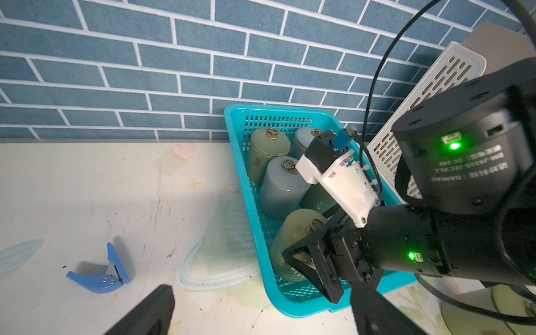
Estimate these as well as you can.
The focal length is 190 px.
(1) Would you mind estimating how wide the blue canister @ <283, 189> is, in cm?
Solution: Roughly 7.3 cm.
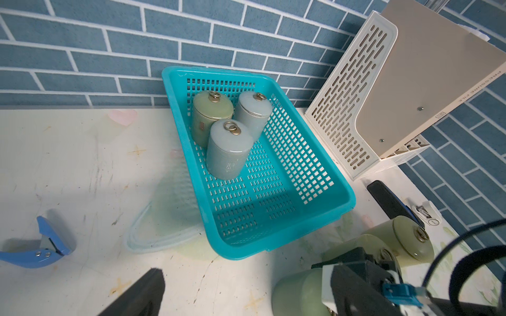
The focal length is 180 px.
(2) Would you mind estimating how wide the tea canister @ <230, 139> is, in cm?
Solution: Roughly 7.5 cm.
